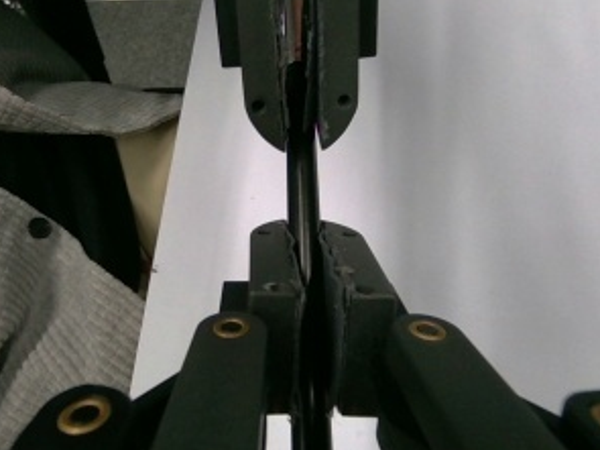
camera depth of the spot at pixel [537, 133]: 21.7 centimetres
the spot at pixel [505, 316] farther than the spot at pixel [169, 432] by: 13.9 centimetres
straight-line distance the spot at pixel [198, 314] to the spot at pixel [564, 143]: 18.6 centimetres
the spot at pixel [324, 383] depth: 8.3 centimetres
real distance the spot at pixel [505, 316] to the spot at pixel [169, 432]: 17.1 centimetres
the spot at pixel [401, 204] depth value: 21.0 centimetres
the spot at pixel [537, 133] ↔ the spot at pixel [401, 204] distance: 7.3 centimetres
